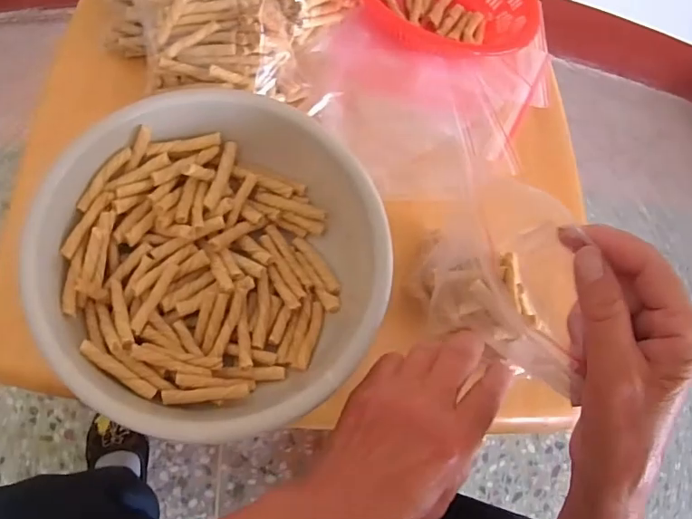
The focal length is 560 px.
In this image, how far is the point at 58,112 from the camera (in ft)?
1.159

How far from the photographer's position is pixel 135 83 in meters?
0.372

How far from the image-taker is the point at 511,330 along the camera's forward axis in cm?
31.3

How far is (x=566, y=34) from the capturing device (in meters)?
1.016

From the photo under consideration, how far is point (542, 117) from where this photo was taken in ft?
1.375

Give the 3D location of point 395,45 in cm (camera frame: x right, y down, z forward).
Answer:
(4.4, -16.5, 41.2)

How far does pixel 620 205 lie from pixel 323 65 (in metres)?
0.754

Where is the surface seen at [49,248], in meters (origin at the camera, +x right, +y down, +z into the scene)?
(-0.159, -0.008, 0.271)

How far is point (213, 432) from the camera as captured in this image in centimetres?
25.0

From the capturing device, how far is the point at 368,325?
0.277 m

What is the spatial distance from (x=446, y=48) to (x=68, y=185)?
0.986 feet

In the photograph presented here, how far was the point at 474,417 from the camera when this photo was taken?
0.247 metres

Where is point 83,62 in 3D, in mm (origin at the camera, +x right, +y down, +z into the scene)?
(-189, -152, 368)

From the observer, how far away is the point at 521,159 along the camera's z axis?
1.312 feet
